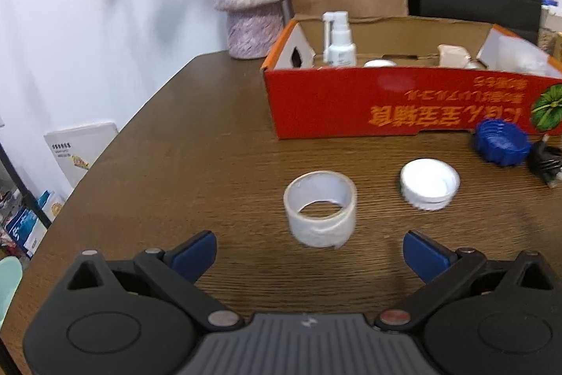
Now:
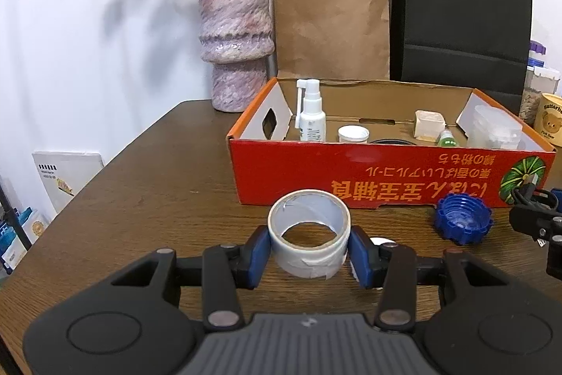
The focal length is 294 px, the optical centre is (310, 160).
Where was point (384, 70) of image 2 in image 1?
[402, 8]
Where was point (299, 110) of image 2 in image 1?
[328, 44]
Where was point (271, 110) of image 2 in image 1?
[295, 49]
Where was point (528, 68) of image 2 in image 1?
[543, 7]
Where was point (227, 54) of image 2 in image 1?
[242, 1]
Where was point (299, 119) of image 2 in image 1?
[329, 52]
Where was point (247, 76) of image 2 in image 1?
[264, 22]
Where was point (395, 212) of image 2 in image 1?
[434, 137]
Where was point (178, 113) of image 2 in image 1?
[193, 68]
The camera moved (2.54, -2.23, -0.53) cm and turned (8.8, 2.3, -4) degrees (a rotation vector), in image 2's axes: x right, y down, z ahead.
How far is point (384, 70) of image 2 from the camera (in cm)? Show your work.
In image 1: (402, 8)
Lens distortion: too large to triangulate
Depth by eye ≈ 49.4 cm
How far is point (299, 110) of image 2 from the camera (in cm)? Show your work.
In image 1: (328, 44)
Lens distortion: too large to triangulate
Depth by eye ≈ 32.5 cm
